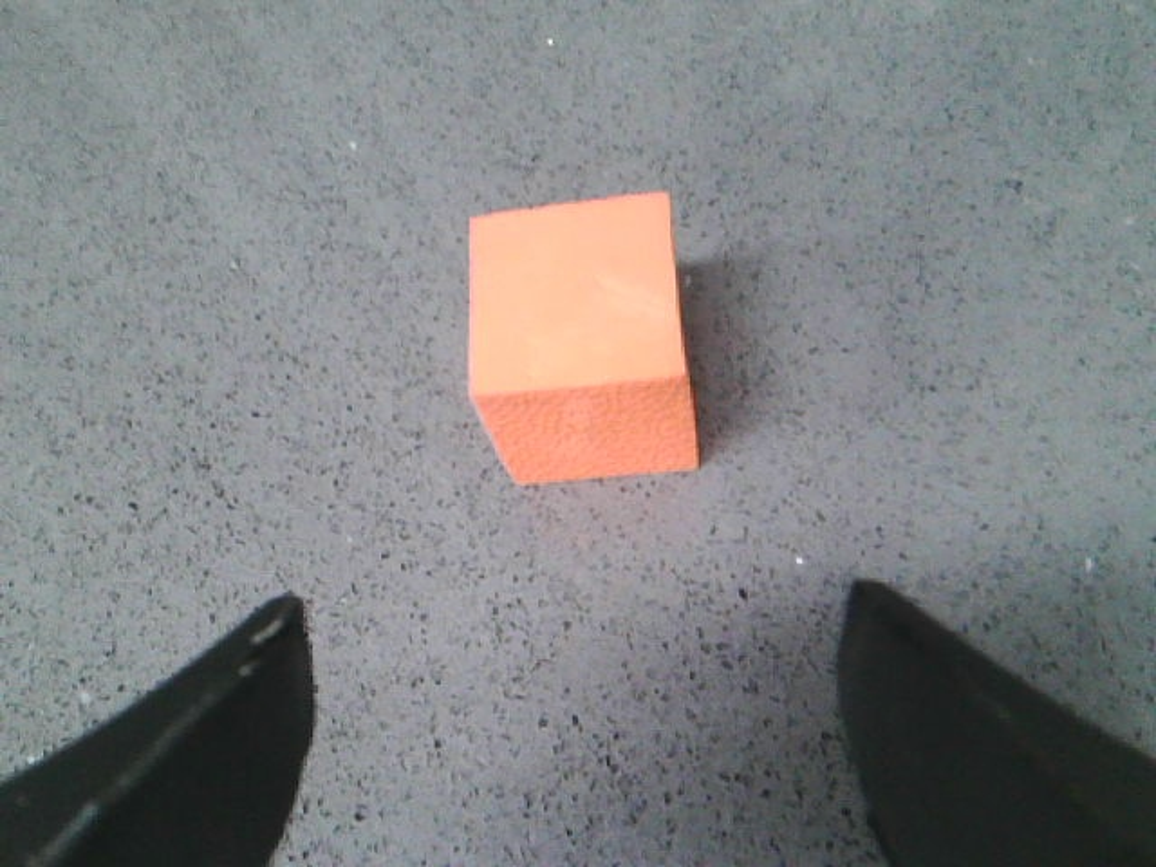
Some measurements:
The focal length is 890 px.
The real-world width of the orange cube at pixel (580, 380) is close to 6 cm.
The real-world length of the orange cube at pixel (580, 380) comes to approximately 8 cm.
